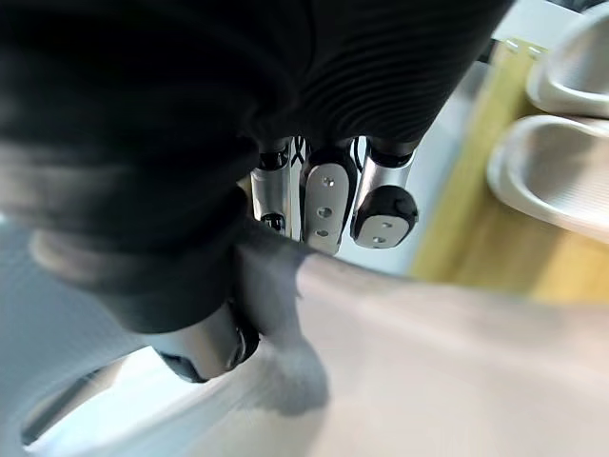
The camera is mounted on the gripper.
* **nearer of the spot at pixel (195, 375) and the spot at pixel (26, 138):** the spot at pixel (26, 138)
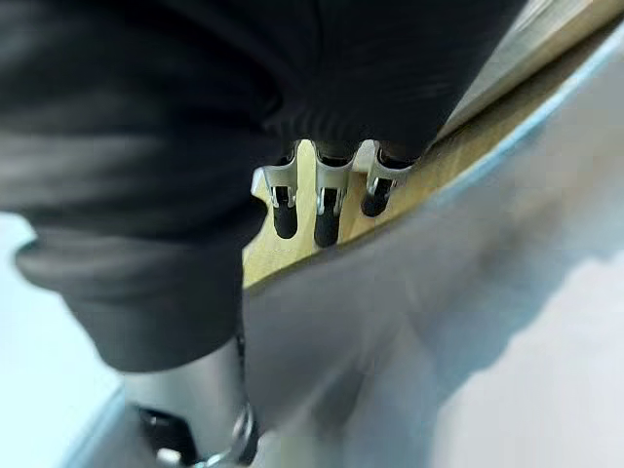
* **nearer of the spot at pixel (565, 116) and the spot at pixel (58, 97):** the spot at pixel (58, 97)
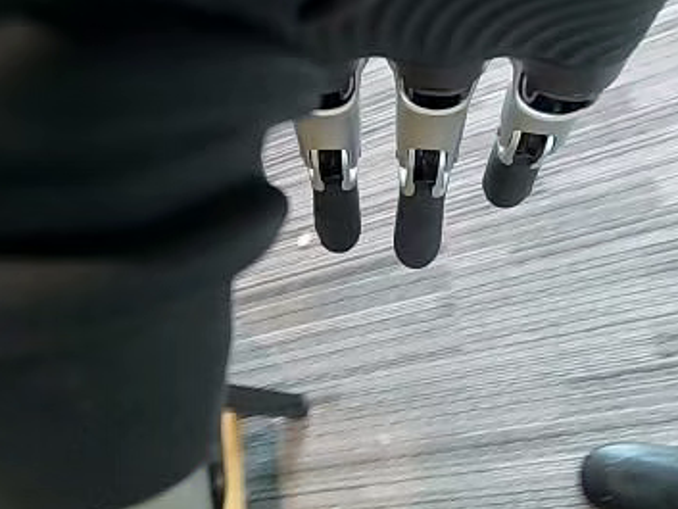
* **nearer of the spot at pixel (350, 484) and the spot at pixel (252, 287):** the spot at pixel (350, 484)
